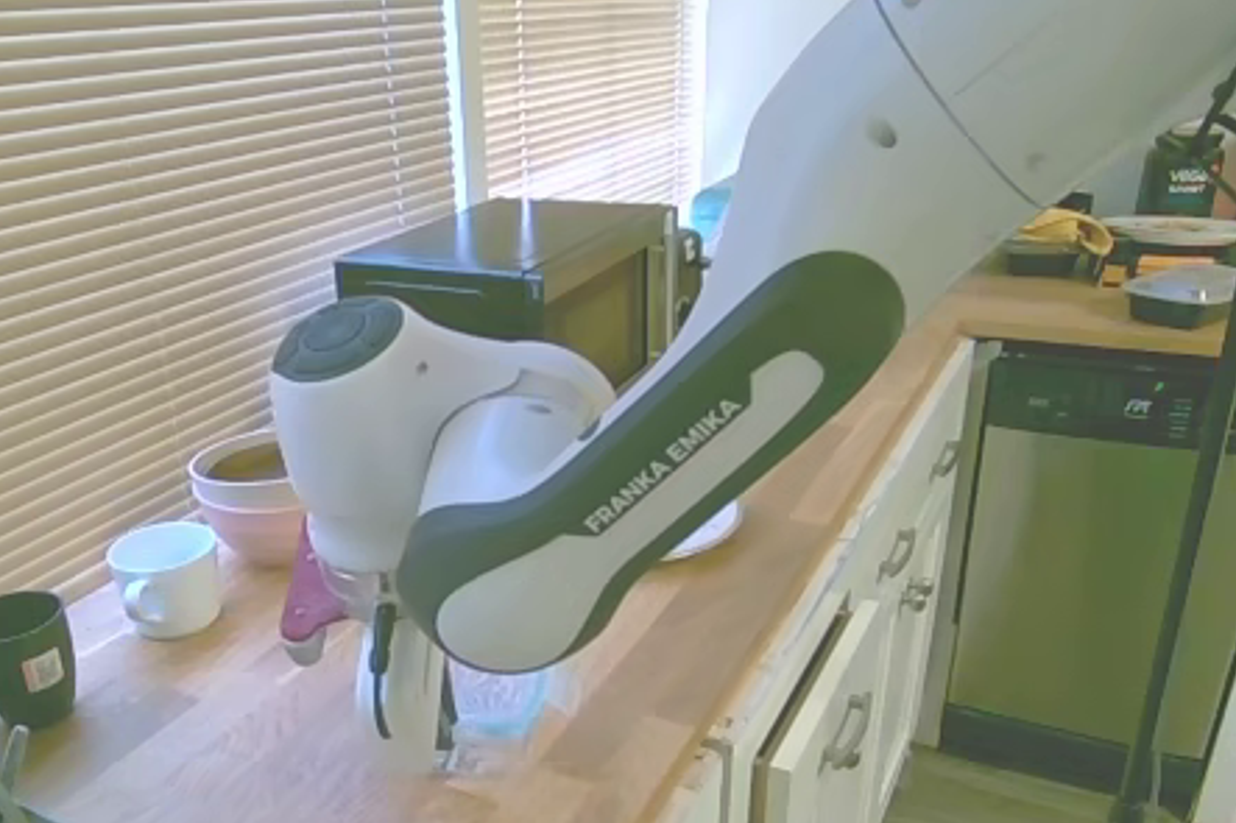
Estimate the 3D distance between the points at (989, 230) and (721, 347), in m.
0.11
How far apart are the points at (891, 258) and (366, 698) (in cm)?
35.3
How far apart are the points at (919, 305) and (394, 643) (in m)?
0.34
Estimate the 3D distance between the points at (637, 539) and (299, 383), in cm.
18.1
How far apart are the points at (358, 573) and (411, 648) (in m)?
0.06
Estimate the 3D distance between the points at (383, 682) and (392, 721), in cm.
2.6
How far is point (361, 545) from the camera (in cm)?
59.0
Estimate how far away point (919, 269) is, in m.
0.40
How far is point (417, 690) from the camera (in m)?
0.61
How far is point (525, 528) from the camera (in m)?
0.46
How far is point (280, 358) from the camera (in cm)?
54.4
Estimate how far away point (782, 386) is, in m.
0.41
